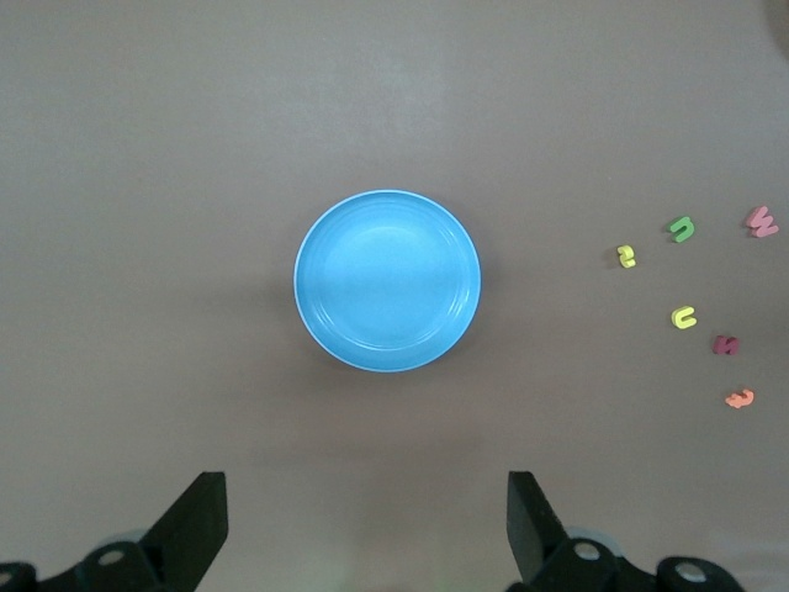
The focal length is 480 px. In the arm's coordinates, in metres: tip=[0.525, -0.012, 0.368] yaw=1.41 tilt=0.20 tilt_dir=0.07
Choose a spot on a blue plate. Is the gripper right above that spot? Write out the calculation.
Blue plate: pixel (387, 264)
Spot straight below the gripper: (372, 265)
Gap right in the image ≈ 0.016 m
Gap up in the image ≈ 0.001 m
Image right, in the arm's axes = (cos(yaw), sin(yaw)) = (cos(1.41), sin(1.41)) = (0.160, 0.987)
Image up, in the arm's axes = (-sin(yaw), cos(yaw)) = (-0.987, 0.160)
Move = gap right · image right + gap up · image up = 0.016 · (0.160, 0.987) + 0.001 · (-0.987, 0.160) = (0.002, 0.016) m
New position = tip + move = (0.525, -0.012) + (0.002, 0.016) = (0.527, 0.004) m
Distance to move = √(0.002² + 0.016²) = 0.016 m
Lined up (within 0.02 m)? 0.016 < 0.02, so yes
